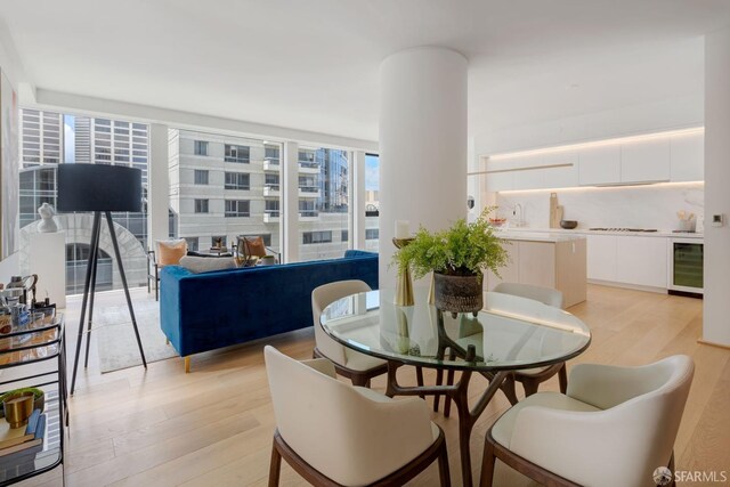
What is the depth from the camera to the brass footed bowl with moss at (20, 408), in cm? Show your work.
Opposite edges: (19, 394), (19, 428)
Physical size across the view ≈ 14.3 cm
Apparent size = 428 - 394 = 34 px
Focal length ≈ 380 px
Distance from the camera = focal length * physical size / apparent size = 380 * 14.3 / 34 = 159.8 cm
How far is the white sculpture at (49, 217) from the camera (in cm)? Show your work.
Opposite edges: (46, 202), (46, 233)
Physical size across the view ≈ 37.4 cm
Apparent size = 233 - 202 = 31 px
Distance from the camera = focal length * physical size / apparent size = 380 * 37.4 / 31 = 458.5 cm
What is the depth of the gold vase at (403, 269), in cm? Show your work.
Opposite edges: (402, 238), (404, 306)
Physical size across the view ≈ 38.2 cm
Apparent size = sqrt((404 - 402)^2 + (306 - 238)^2) = 68 px
Distance from the camera = focal length * physical size / apparent size = 380 * 38.2 / 68 = 213.5 cm
